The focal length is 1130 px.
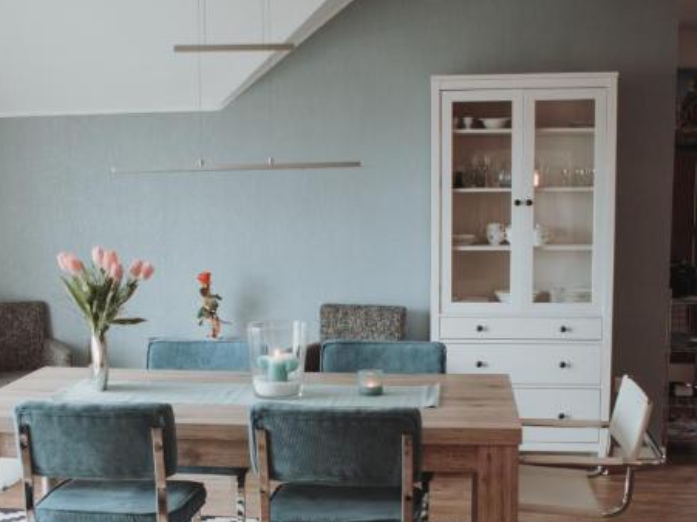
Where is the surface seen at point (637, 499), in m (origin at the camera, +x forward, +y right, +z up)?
(5.31, 1.34, -1.12)

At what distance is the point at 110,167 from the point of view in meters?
6.27

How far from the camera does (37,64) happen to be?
601 cm

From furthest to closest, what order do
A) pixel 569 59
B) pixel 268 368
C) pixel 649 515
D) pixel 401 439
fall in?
pixel 569 59 → pixel 649 515 → pixel 268 368 → pixel 401 439

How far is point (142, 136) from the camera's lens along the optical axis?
6230 mm

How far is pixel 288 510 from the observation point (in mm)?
3476

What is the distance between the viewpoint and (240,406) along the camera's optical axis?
3.76m

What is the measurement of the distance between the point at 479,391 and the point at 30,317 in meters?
3.22

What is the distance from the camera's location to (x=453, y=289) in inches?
228

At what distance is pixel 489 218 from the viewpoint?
5807 millimetres

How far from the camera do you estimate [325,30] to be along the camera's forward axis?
604cm

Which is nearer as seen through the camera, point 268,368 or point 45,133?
point 268,368

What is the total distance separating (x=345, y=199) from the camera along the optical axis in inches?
241

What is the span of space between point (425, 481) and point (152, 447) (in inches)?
40.7

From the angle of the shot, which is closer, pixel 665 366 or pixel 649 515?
pixel 649 515

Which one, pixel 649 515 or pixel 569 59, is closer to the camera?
pixel 649 515

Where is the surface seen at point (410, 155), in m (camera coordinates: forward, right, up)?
(6.09, 0.32, 0.55)

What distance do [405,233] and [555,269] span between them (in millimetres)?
825

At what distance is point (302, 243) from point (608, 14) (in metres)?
1.94

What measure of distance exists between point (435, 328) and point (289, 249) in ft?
3.13

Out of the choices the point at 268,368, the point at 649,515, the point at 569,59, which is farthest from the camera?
the point at 569,59

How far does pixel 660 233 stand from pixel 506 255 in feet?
2.84

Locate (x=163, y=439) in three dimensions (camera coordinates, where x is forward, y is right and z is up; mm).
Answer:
(3355, -560, -538)
